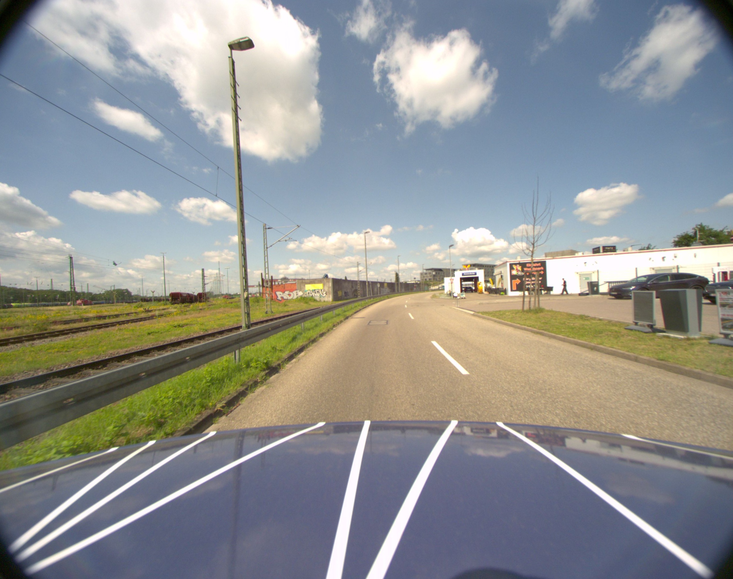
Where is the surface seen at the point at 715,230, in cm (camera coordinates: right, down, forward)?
(6726, -1197, 4984)

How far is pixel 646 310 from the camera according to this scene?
7.15 meters

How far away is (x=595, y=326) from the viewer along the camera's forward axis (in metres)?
9.34

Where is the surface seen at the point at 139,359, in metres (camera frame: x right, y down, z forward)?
(-7.20, 2.11, 8.12)

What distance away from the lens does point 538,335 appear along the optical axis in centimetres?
847

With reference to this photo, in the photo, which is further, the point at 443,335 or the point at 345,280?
the point at 345,280

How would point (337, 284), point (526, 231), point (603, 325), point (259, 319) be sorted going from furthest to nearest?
1. point (337, 284)
2. point (259, 319)
3. point (526, 231)
4. point (603, 325)

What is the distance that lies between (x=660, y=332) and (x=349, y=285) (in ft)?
154

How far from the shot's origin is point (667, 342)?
620cm

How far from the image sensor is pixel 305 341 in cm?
739

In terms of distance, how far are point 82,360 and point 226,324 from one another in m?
7.58

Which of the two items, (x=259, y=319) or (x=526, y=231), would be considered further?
(x=259, y=319)

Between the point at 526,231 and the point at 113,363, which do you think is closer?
the point at 113,363

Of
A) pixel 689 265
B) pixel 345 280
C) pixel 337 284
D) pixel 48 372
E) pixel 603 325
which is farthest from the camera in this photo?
pixel 345 280

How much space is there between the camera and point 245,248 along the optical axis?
9.06m

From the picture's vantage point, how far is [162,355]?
8.74m

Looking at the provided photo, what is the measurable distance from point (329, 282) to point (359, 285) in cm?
1578

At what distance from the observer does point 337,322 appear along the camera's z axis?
12130mm

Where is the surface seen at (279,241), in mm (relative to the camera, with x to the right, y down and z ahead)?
(-7273, -4215, 21251)

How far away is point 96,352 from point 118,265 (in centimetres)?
2834

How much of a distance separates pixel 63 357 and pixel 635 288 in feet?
95.8

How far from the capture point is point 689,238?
2077 inches

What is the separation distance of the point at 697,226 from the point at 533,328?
249 ft
